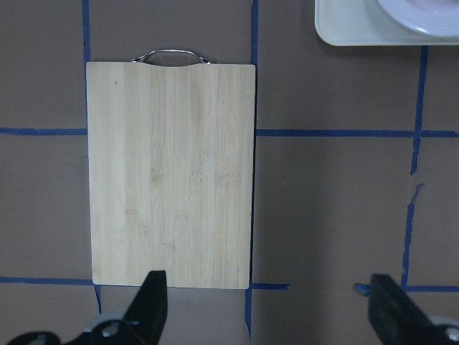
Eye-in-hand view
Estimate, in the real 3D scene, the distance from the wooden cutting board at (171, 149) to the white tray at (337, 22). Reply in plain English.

About 29.4cm, straight-line.

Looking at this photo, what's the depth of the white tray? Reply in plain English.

Maybe 46.3cm.

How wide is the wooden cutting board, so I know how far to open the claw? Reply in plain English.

I'd put it at 24.2cm.

